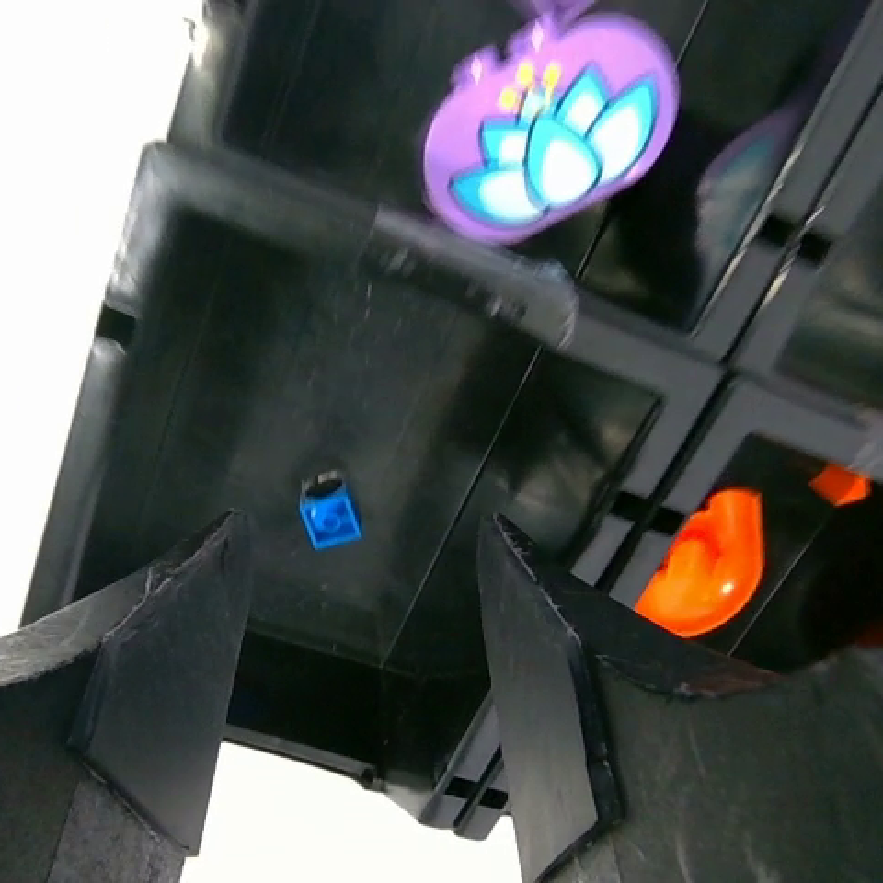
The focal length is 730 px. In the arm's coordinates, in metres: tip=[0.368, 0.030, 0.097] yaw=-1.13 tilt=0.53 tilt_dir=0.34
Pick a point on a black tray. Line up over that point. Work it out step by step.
Black tray: pixel (262, 205)
Going straight down, the gripper lands at: (358, 404)
Error right in the image ≈ -0.018 m
Error up in the image ≈ 0.064 m
Image right, in the arm's axes = (cos(yaw), sin(yaw)) = (cos(-1.13), sin(-1.13)) = (0.427, -0.904)
Image up, in the arm's axes = (-sin(yaw), cos(yaw)) = (0.904, 0.427)
Move = error right × image right + error up × image up = -0.018 × (0.427, -0.904) + 0.064 × (0.904, 0.427) = (0.050, 0.044) m
Target = tip + move = (0.368, 0.030) + (0.050, 0.044) = (0.418, 0.074) m
Length of the move = √(0.050² + 0.044²) = 0.067 m
Already lined up (within 0.02 m)? 0.067 ≥ 0.02, so no
